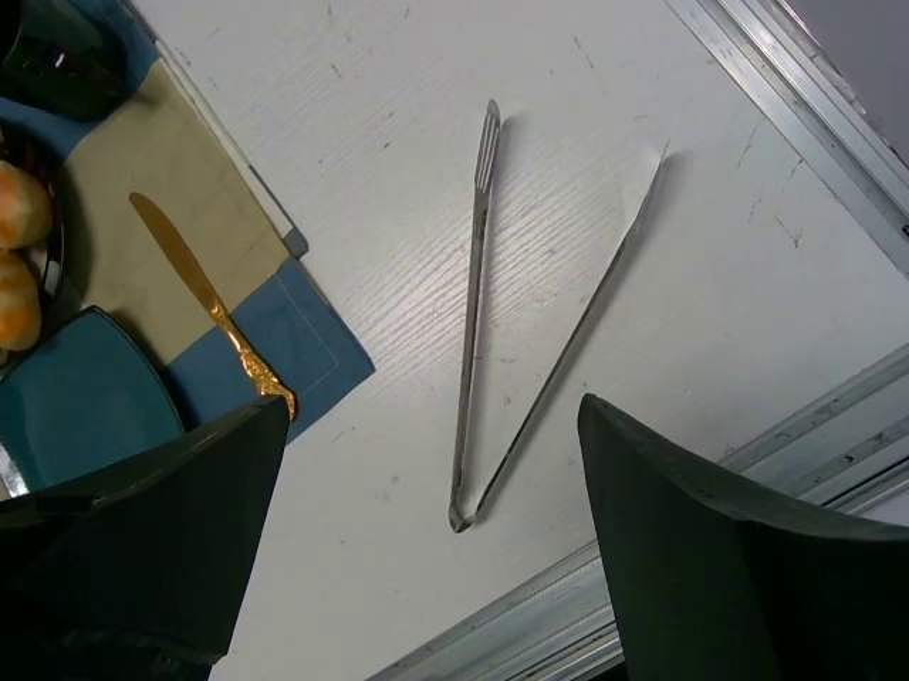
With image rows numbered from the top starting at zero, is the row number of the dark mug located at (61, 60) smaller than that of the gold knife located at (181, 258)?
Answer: yes
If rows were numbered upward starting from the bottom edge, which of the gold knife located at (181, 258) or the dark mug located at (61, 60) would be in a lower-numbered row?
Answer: the gold knife
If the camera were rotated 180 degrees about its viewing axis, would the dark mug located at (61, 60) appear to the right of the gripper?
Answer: yes
